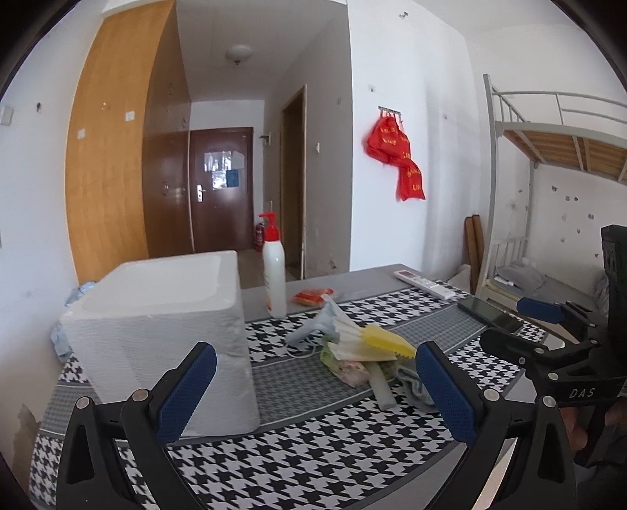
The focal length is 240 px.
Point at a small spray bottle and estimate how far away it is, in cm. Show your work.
Position in the image: (273, 252)
Opposite edges: (270, 212), (278, 318)
Span in pixels = √((278 − 270)² + (318 − 212)²) = 106 px
Actual span ≈ 19.8 cm
Distance from the camera = focal length × actual span / span in pixels = 240 × 19.8 / 106 = 44.8 cm
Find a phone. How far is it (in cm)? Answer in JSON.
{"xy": [484, 312], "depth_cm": 43.2}
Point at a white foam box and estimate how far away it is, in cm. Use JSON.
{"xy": [144, 316], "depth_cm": 14.4}
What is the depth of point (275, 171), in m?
2.926
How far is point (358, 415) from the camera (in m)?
0.246
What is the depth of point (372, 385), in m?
0.284
